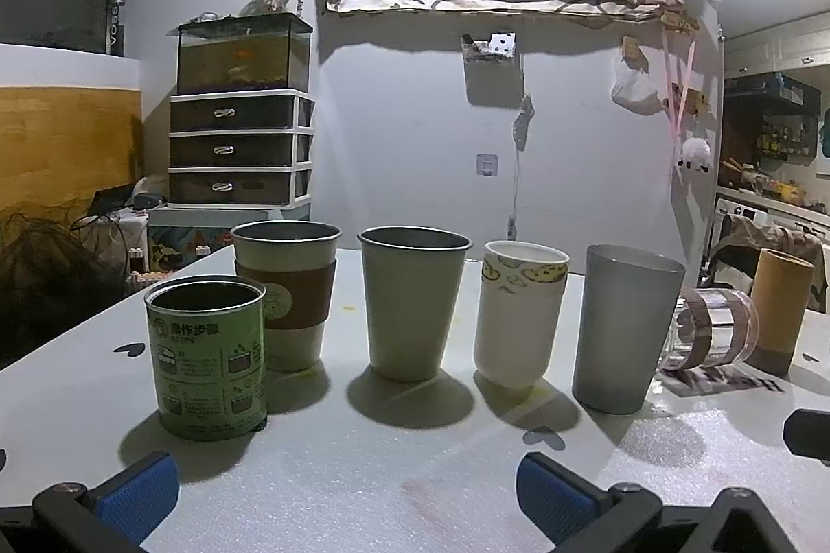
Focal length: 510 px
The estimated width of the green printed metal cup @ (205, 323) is 3 in.
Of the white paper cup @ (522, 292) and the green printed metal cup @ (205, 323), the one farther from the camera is the white paper cup.
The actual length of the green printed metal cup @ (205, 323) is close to 4 in.
